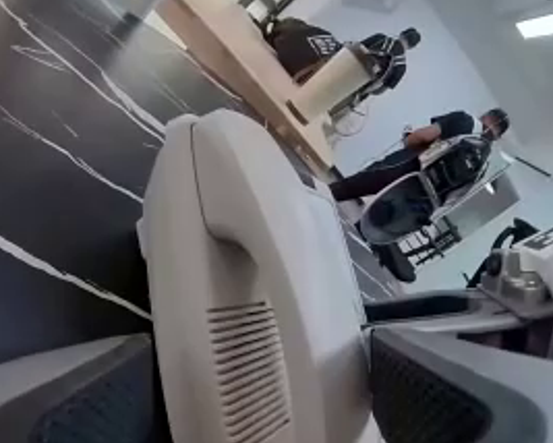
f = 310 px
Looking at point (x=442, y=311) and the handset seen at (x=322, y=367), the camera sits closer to the handset seen at (x=322, y=367).
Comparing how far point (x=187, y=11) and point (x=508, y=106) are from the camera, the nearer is point (x=187, y=11).
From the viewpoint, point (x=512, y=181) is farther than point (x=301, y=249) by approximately three hundred forty-seven centimetres.
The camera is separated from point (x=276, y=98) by fifty-six centimetres.
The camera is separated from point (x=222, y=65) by fifty-one centimetres.
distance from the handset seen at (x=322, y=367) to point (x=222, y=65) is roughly fifty-five centimetres
